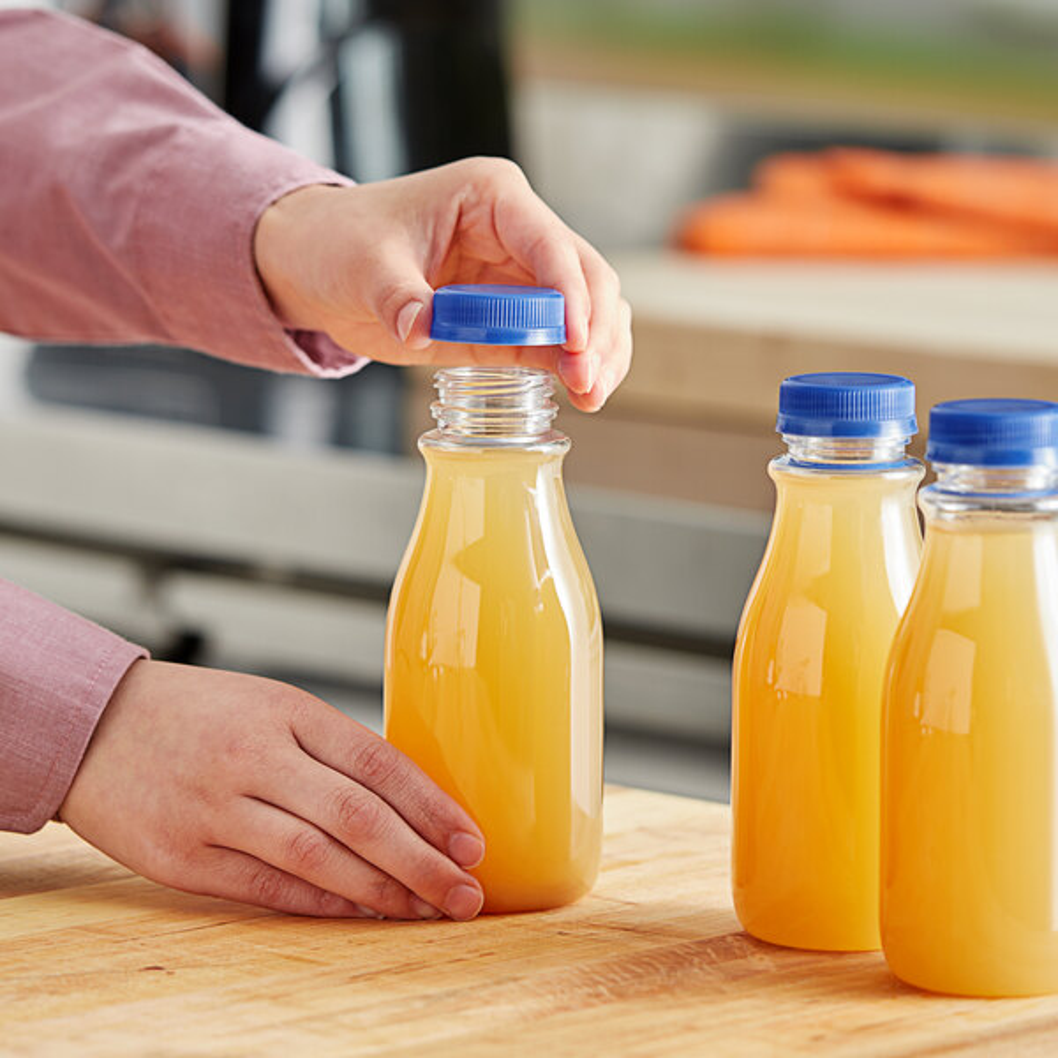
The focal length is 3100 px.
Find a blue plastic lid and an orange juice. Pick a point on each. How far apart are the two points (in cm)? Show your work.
Blue plastic lid: pixel (847, 406), depth ≈ 90.6 cm
Orange juice: pixel (822, 676), depth ≈ 92.2 cm
Difference across the image ≈ 8.0 cm
Depth difference = 92.2 − 90.6 = 1.6 cm
Total distance = √(difference across the image² + depth difference²) = √(8.0² + 1.6²) = 8.2 cm
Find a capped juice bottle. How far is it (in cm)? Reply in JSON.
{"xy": [501, 619], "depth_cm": 95.7}
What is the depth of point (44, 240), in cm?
123.6
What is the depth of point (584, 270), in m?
1.021
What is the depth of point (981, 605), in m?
0.874
